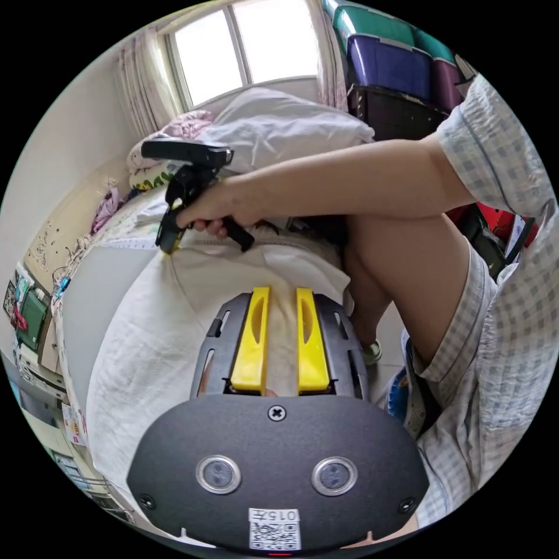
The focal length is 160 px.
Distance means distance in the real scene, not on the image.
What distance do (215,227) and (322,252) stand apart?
0.188 metres

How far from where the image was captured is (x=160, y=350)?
0.156 meters

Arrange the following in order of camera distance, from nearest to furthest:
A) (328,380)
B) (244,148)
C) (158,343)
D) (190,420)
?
(190,420) → (328,380) → (158,343) → (244,148)

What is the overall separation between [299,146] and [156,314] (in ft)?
1.167

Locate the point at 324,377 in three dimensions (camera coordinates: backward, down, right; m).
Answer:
(-0.062, 0.039, 0.018)

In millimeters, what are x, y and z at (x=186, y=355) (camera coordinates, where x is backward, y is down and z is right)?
(-149, 76, -103)

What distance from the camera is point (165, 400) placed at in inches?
4.82

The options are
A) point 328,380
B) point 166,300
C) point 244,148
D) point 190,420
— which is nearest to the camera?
point 190,420

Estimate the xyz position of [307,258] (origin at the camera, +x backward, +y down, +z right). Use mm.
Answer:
(-243, -40, 38)

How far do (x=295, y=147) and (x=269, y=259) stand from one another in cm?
21.2

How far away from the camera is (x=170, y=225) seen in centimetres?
21.4

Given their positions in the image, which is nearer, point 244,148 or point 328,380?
point 328,380

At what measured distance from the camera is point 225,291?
19.6cm

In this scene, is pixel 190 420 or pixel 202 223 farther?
pixel 202 223

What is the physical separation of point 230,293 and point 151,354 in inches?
5.19

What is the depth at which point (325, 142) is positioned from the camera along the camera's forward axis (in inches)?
8.57

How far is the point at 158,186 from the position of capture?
1004mm

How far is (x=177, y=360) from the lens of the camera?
14.8 centimetres

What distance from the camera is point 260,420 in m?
0.042

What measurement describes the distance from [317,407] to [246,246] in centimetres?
22.7

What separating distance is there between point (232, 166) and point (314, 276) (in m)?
0.260

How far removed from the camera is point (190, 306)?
0.621 ft

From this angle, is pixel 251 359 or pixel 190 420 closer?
pixel 190 420
